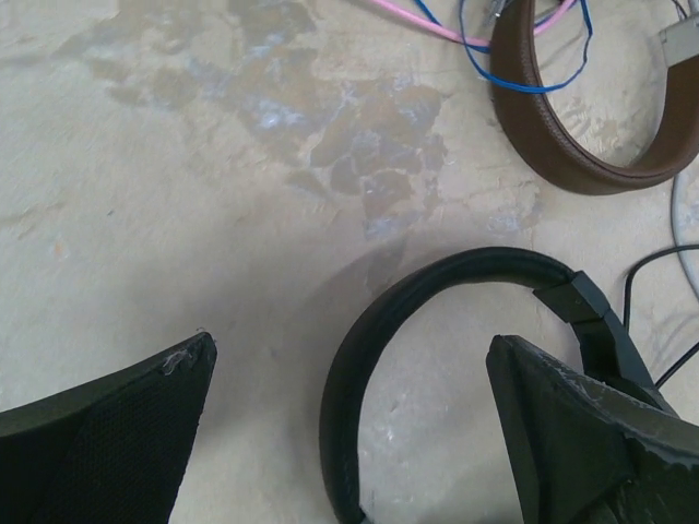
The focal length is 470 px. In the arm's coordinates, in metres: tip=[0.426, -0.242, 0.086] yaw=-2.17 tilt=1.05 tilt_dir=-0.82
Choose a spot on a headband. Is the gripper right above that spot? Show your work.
Headband: pixel (397, 306)
Spot straight below the gripper: (314, 346)
Error right in the image ≈ 0.027 m
Error up in the image ≈ 0.017 m
Image right, in the arm's axes = (cos(yaw), sin(yaw)) = (cos(-2.17), sin(-2.17)) = (-0.564, -0.826)
Image up, in the arm's axes = (-sin(yaw), cos(yaw)) = (0.826, -0.564)
Move = error right × image right + error up × image up = 0.027 × (-0.564, -0.826) + 0.017 × (0.826, -0.564) = (-0.001, -0.032) m
Target = tip + move = (0.426, -0.242) + (-0.001, -0.032) = (0.425, -0.274) m
Length of the move = √((-0.001)² + (-0.032)²) = 0.032 m
Lined up (within 0.02 m)? 0.032 ≥ 0.02, so no
